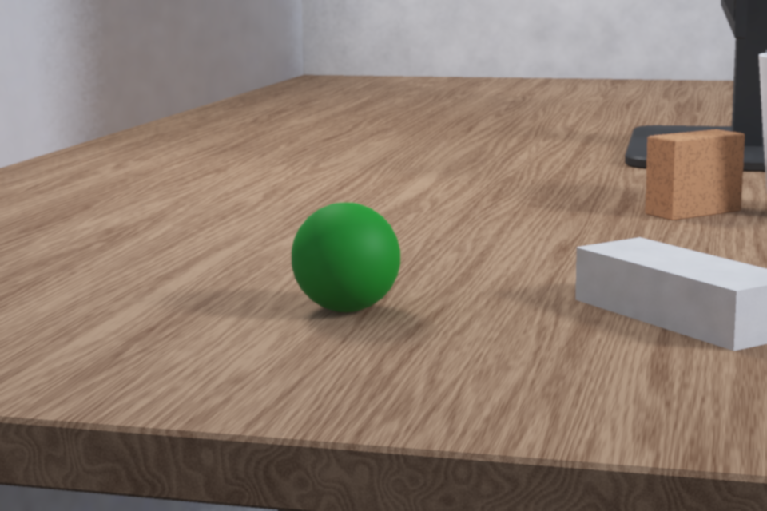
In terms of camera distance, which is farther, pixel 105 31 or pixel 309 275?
pixel 105 31

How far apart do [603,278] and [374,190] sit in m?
0.384

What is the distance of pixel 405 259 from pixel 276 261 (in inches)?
3.06

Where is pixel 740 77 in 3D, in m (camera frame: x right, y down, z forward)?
(0.309, -0.154, 1.217)

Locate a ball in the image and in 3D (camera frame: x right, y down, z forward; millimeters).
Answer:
[345,257], at (-19, 1, 697)

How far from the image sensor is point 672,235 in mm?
910

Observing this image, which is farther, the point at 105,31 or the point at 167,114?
the point at 167,114

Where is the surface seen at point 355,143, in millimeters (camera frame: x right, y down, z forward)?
(-26, -107, 1342)

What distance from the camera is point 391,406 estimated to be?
0.579 m

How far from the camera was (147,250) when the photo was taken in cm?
88.1

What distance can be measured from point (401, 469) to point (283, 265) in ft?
1.048

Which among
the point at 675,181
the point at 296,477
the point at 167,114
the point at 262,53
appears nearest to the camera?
the point at 296,477

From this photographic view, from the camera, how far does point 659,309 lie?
69.3cm

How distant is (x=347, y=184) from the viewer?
1112 millimetres

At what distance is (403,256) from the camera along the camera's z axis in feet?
2.807

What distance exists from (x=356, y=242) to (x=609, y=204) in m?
0.365

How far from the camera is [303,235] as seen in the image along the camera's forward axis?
0.710 m

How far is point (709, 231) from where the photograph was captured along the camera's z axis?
3.023ft
